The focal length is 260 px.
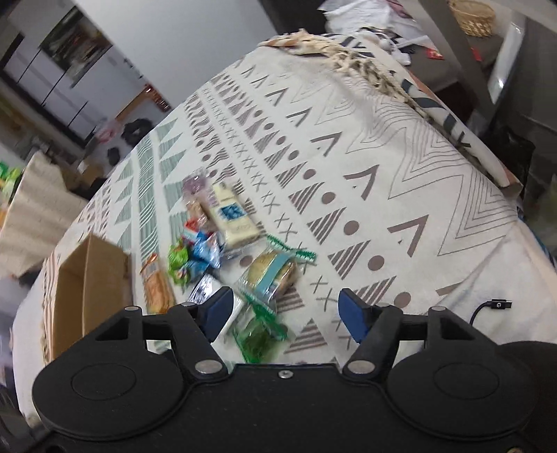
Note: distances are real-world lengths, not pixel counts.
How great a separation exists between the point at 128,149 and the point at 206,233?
75.97 inches

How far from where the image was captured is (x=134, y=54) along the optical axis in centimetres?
101.7

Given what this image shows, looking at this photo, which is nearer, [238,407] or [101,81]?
[238,407]

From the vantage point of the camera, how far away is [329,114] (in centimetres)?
34.6

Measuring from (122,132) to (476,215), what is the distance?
241.0 centimetres

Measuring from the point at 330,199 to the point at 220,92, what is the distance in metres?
0.41

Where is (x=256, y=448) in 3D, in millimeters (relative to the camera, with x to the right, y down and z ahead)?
(-5, 39, 34)

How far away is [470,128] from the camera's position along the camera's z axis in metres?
0.44

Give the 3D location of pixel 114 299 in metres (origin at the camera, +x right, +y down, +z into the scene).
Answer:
(-0.260, 0.106, 0.323)

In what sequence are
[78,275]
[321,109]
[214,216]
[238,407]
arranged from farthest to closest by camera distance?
[78,275] > [321,109] > [214,216] > [238,407]

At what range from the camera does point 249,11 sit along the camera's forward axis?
3.656 feet

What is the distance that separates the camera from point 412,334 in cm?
8.0

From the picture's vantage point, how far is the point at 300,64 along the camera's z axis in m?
0.40

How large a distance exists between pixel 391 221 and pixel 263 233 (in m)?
0.15

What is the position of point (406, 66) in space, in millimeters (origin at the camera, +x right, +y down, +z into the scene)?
(228, -308, 379)

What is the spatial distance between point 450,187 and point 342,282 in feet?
0.49

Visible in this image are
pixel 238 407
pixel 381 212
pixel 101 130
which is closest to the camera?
pixel 238 407

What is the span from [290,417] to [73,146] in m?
3.75

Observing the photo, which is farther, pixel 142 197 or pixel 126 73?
pixel 126 73

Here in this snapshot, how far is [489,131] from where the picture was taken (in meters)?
0.40

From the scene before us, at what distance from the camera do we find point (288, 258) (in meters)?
0.27

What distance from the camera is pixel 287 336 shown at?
0.824 feet

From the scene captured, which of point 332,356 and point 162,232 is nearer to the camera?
point 332,356
